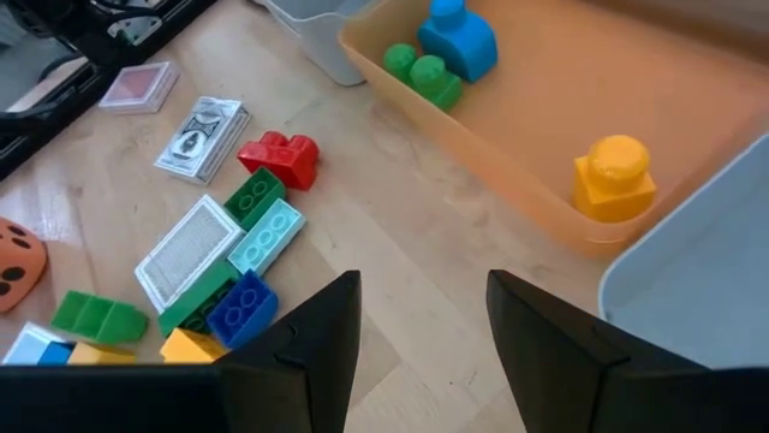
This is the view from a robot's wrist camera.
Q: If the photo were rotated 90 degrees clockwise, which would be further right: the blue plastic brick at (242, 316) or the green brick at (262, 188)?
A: the green brick
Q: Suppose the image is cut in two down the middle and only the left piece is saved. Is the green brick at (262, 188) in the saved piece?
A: yes
